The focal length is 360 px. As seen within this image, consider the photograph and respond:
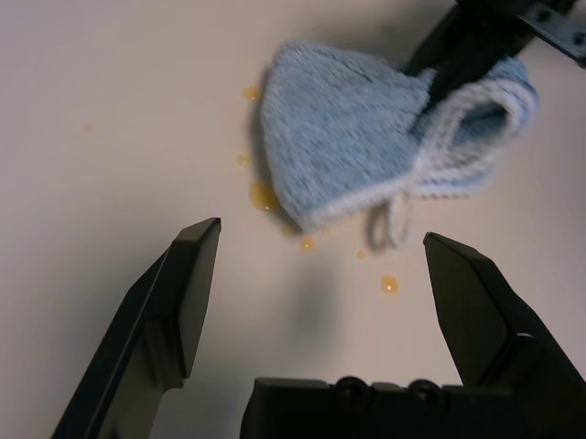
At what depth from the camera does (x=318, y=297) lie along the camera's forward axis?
0.21m

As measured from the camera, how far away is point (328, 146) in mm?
201

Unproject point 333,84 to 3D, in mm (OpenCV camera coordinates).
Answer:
(25, -85, 223)

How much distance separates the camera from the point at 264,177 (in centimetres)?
23.5

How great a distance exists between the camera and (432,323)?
0.22 m

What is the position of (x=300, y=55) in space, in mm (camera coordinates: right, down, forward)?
(5, -106, 230)

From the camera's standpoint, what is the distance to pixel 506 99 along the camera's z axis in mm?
198

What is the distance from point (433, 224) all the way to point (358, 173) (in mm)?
84

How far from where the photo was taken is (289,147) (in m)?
0.20

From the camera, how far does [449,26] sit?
22.0 cm

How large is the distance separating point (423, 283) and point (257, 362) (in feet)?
0.38

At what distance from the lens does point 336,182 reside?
0.634 feet

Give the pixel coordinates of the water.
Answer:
(265,195)

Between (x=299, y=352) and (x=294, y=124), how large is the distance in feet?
0.42

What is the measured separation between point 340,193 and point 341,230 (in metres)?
0.04
